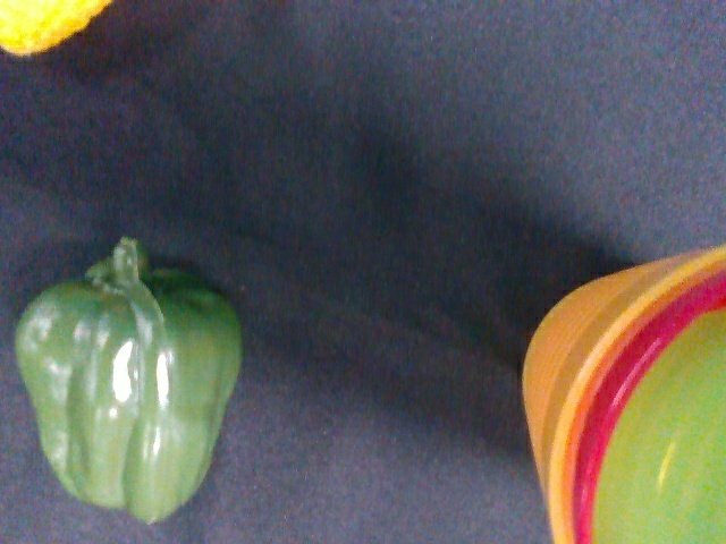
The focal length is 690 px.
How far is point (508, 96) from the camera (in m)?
0.185
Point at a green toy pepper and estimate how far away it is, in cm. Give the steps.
Position in the image: (129, 350)
Opposite edges: (79, 498), (156, 270)
Size in pixels = sqrt((156 - 79)^2 + (498 - 270)^2) = 241 px
True size: about 5.5 cm
Distance = focal length * true size / size in pixels = 690 * 5.5 / 241 = 15.7 cm
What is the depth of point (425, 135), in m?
0.186
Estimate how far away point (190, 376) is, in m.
0.148
